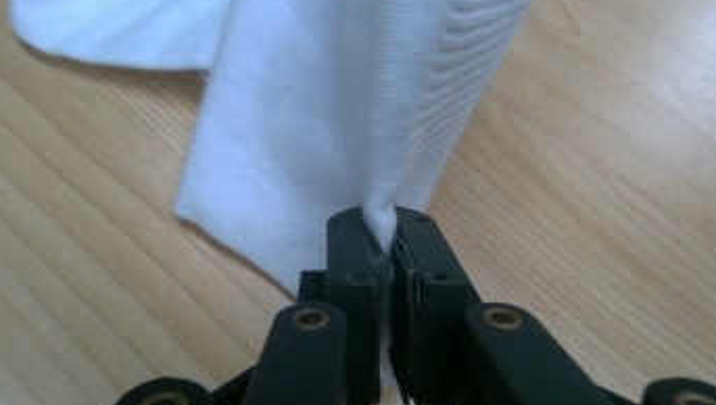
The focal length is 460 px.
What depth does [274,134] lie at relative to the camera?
0.12m

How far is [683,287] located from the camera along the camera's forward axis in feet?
0.43

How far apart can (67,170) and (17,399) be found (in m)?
0.07

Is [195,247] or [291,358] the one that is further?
[195,247]

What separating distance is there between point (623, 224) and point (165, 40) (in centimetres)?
15.6

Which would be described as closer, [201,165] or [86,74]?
[201,165]

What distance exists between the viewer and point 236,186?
0.418 ft

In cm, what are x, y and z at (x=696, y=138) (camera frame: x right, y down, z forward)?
(11.2, -2.1, 15.6)

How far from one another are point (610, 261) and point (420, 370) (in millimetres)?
87

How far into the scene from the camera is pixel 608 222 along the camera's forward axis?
14.1 centimetres

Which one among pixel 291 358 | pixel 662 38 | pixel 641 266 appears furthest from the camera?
pixel 662 38

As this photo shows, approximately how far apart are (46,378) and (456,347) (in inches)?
4.15

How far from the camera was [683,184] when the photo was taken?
0.15 m

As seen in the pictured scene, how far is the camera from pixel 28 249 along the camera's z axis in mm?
126

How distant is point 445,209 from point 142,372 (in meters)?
0.10

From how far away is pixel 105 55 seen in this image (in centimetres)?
14.9

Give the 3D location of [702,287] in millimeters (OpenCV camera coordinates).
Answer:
(98, 24, 133)

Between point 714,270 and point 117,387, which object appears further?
point 714,270

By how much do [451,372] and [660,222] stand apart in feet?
0.34

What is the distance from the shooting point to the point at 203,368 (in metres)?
0.12

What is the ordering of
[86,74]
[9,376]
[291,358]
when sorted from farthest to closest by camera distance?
[86,74]
[9,376]
[291,358]

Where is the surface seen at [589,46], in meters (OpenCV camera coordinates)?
(0.085, -0.057, 0.173)

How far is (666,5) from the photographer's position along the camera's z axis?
0.606ft
